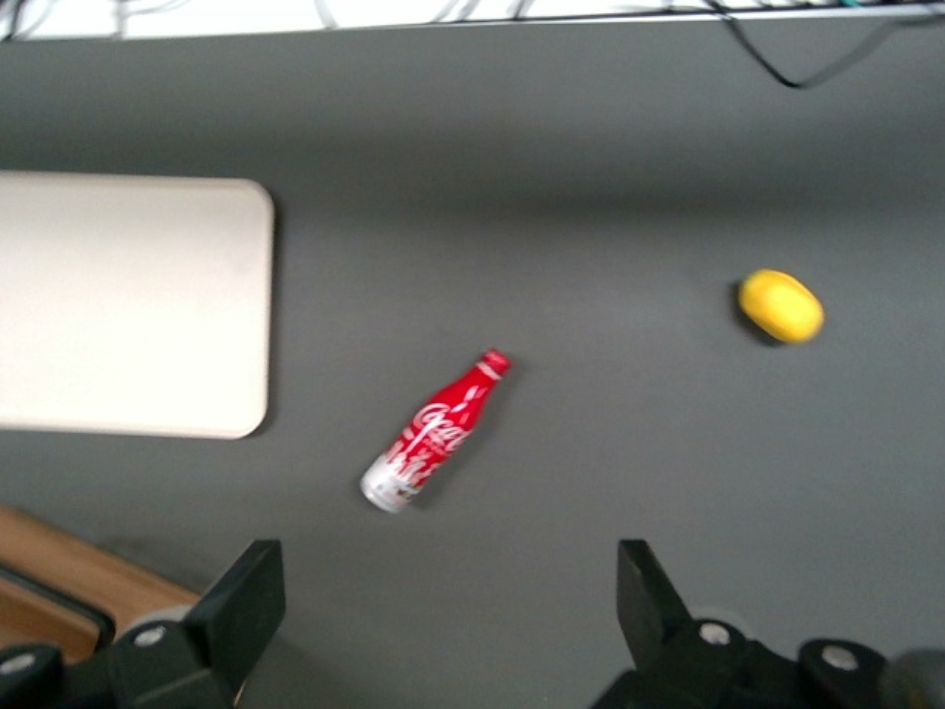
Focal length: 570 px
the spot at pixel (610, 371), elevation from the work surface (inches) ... 0
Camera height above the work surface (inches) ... 23
